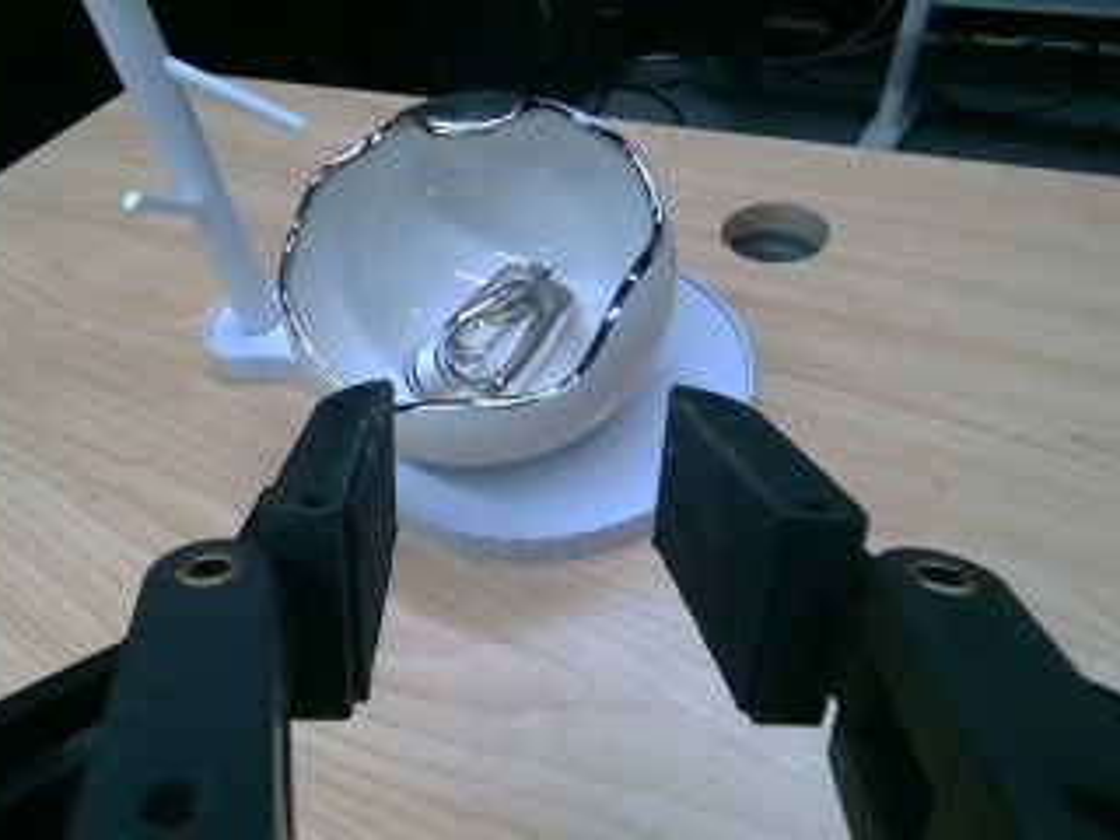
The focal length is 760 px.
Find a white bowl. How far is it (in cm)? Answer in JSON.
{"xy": [491, 183], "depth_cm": 30.7}
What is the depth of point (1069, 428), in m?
0.271
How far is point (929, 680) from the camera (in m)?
0.058
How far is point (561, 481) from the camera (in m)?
0.275
